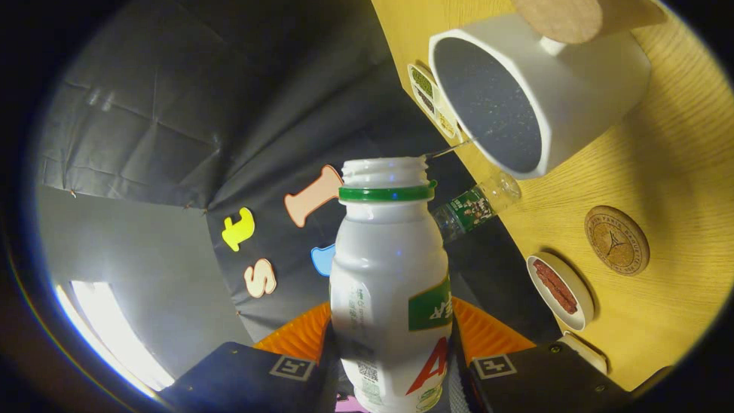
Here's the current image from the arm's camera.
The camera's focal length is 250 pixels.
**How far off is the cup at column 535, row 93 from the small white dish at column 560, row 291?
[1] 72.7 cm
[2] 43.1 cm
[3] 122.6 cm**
[2]

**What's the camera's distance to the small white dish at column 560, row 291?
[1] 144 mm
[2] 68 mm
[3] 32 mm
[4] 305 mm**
[4]

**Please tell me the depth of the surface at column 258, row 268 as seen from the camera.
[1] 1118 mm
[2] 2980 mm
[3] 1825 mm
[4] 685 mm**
[1]

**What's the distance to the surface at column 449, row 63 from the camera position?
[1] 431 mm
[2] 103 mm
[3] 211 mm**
[2]

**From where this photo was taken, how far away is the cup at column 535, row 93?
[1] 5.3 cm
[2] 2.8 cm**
[1]

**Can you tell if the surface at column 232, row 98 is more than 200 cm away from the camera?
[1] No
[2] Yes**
[1]

